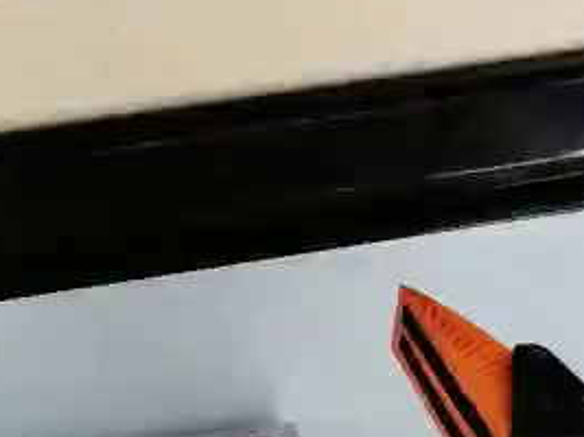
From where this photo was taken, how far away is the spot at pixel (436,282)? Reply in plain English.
The spot at pixel (436,282) sits about 102.2 centimetres away.
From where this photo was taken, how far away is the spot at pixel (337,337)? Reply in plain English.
The spot at pixel (337,337) sits about 100.0 centimetres away.
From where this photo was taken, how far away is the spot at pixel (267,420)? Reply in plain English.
The spot at pixel (267,420) sits about 99.3 centimetres away.
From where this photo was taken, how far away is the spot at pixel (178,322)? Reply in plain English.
The spot at pixel (178,322) sits about 93.5 centimetres away.
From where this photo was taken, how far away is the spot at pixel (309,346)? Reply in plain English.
The spot at pixel (309,346) sits about 99.1 centimetres away.
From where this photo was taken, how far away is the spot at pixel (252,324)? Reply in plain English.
The spot at pixel (252,324) sits about 96.1 centimetres away.
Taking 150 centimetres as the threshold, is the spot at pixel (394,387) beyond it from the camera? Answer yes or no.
No
